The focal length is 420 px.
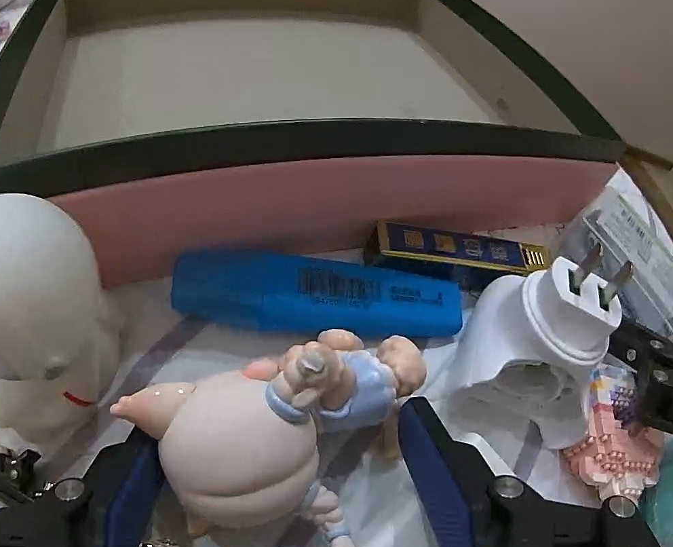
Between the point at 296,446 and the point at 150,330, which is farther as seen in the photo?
the point at 150,330

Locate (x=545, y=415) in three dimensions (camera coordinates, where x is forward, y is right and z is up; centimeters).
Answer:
(13.0, 7.6, -4.9)

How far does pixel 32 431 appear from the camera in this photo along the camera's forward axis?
8.3cm

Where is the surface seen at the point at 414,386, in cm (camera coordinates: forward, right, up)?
(11.1, 2.2, -3.1)

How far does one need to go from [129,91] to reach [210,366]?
150 millimetres

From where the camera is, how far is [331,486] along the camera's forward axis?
0.108 meters

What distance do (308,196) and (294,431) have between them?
0.231 feet

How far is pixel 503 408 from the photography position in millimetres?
135

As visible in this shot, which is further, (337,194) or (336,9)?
(336,9)

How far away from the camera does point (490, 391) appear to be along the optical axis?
5.15 inches

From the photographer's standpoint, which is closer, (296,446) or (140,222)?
(296,446)

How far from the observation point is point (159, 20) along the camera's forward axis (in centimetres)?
22.7

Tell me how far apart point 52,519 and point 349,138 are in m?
0.115

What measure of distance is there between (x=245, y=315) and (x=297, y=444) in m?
0.047

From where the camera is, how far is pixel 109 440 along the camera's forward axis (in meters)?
0.098

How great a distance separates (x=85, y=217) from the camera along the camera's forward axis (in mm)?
100

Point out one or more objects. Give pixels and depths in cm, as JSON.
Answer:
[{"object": "chubby pink baby doll", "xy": [253, 440], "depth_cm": 8.0}]

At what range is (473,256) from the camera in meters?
0.150
